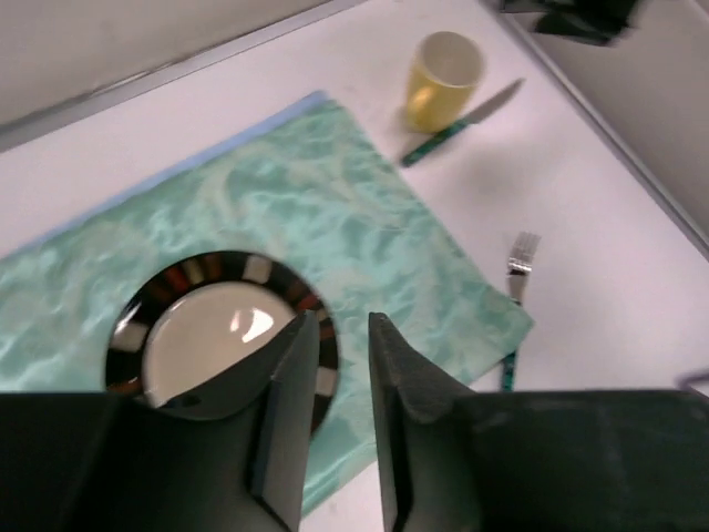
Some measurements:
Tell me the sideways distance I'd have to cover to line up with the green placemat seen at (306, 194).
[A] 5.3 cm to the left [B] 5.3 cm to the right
[A]
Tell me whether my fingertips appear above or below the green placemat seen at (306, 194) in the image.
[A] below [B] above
[A]
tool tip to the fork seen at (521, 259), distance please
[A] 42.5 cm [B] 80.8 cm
[A]
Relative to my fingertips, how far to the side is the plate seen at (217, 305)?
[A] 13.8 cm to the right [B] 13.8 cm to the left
[B]
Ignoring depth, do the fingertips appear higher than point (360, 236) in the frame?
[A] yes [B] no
[B]
